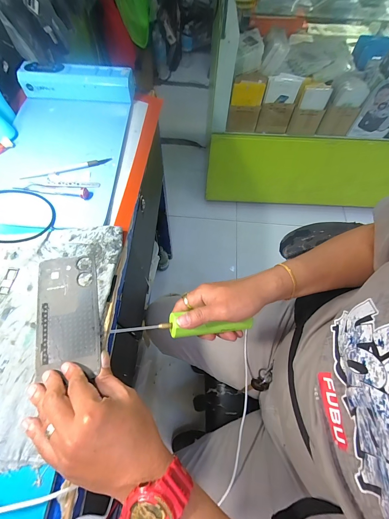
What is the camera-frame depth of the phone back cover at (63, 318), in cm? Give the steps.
Edge pixels: (88, 257), (88, 378)
Real size parallel to the image plane ≈ 15.8 cm
Size in pixels = 378 - 257 = 121 px
Focal length ≈ 250 px
Distance = focal length * real size / size in pixels = 250 * 15.8 / 121 = 32.6 cm
